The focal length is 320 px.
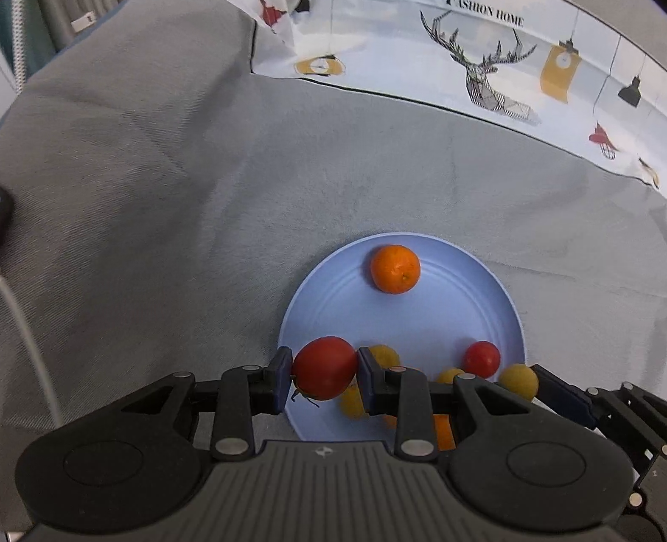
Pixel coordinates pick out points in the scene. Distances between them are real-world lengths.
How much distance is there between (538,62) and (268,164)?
462 millimetres

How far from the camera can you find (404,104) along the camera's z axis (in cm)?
33.9

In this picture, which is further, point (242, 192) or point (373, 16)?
point (373, 16)

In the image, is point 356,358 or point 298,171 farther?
point 298,171

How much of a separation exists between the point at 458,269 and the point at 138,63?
11.69 inches

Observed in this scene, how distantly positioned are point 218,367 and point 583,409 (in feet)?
0.797

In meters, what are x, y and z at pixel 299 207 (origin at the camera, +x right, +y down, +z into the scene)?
(-0.030, -0.057, 0.277)

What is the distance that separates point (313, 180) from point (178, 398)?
245 mm

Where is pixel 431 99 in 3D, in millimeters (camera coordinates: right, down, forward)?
(126, -220, 348)

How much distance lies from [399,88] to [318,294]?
0.966ft

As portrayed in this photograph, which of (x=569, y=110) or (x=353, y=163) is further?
(x=569, y=110)

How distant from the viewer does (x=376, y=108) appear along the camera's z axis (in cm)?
33.2

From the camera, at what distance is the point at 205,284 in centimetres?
24.3

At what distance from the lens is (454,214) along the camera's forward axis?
0.944ft

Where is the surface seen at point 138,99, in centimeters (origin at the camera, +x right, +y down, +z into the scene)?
(-12.8, -11.5, 15.8)

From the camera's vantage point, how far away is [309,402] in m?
0.209

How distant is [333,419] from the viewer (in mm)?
208

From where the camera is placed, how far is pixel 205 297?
239mm

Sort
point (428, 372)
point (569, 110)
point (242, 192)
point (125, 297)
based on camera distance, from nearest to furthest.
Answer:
point (125, 297) → point (428, 372) → point (242, 192) → point (569, 110)

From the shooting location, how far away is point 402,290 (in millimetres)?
236

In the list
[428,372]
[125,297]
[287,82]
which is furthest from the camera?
[287,82]

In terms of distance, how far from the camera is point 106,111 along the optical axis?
141 millimetres

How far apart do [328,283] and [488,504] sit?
201 mm
